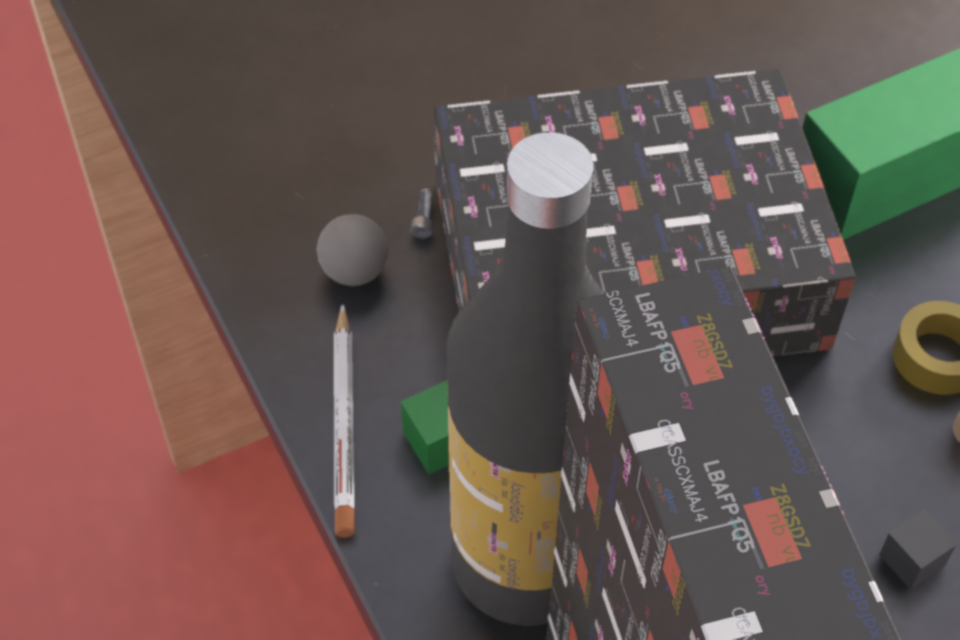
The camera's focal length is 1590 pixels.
Report the point-to-point distance between the bolt near (423, 216) and the ball near (352, 249). Answer: Around 63mm.
Which lies at a shorter distance from the camera: the ball near (352, 249) or the bottle near (518, 385)? Answer: The bottle.
What is the depth value of the pencil near (343, 428)? Answer: Around 835mm.
